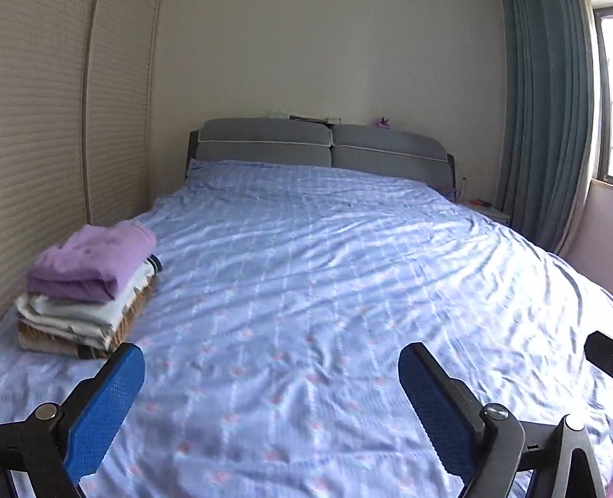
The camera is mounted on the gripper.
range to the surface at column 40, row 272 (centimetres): 32.8
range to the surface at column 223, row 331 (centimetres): 48.3
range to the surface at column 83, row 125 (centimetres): 128.1
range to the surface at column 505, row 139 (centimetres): 223.3
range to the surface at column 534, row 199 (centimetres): 193.1
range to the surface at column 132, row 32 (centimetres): 153.6
